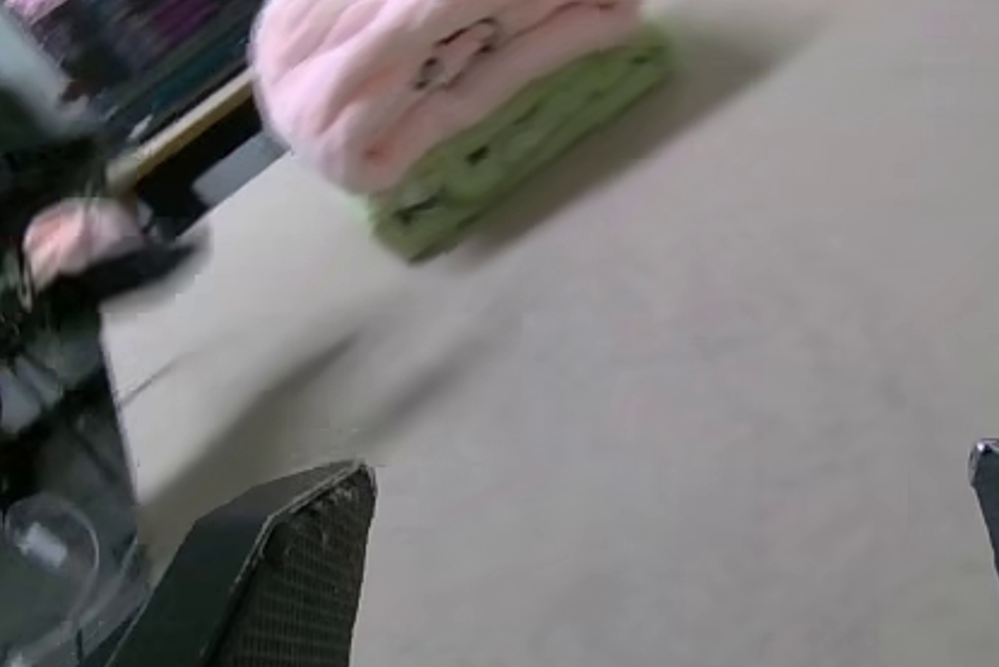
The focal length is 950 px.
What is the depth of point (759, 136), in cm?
36.7
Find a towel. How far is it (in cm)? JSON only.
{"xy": [468, 174], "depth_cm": 43.1}
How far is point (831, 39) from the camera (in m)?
0.393
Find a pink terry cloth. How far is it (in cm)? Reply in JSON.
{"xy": [410, 30], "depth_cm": 38.2}
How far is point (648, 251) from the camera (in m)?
0.347
